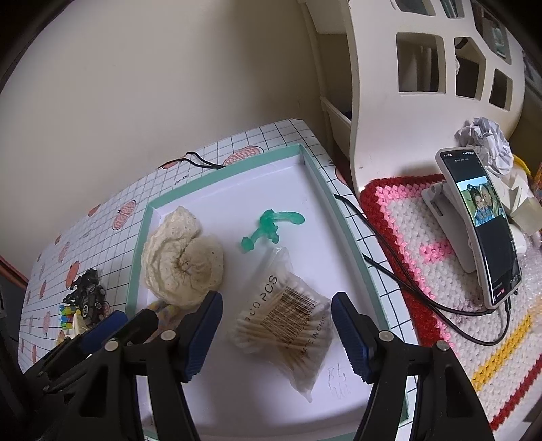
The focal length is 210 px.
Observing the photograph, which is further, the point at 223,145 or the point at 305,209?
the point at 223,145

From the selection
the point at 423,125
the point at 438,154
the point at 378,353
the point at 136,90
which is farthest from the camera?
the point at 136,90

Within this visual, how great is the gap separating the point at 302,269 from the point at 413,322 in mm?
111

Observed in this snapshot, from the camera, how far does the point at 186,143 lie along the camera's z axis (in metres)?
0.426

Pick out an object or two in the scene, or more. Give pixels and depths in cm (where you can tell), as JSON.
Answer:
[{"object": "crocheted mat", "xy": [440, 271], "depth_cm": 15.5}, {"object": "phone", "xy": [481, 224]}]

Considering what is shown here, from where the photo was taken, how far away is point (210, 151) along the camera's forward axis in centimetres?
35.7

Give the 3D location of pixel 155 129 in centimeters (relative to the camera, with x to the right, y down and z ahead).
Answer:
(-27.6, -25.4, 37.6)

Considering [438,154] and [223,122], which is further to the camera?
[223,122]

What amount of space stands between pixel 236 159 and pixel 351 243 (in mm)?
238

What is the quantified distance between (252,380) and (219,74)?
48.9 cm

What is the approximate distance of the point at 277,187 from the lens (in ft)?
0.801

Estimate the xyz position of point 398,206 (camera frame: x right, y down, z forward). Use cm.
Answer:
(13.7, -3.7, 20.1)

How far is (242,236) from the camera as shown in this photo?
217 millimetres

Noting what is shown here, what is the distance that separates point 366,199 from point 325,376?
7.04 inches

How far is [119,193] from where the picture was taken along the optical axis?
1.276ft

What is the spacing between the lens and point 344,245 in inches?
6.91

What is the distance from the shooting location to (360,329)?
3.13 inches

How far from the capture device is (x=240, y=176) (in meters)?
0.259
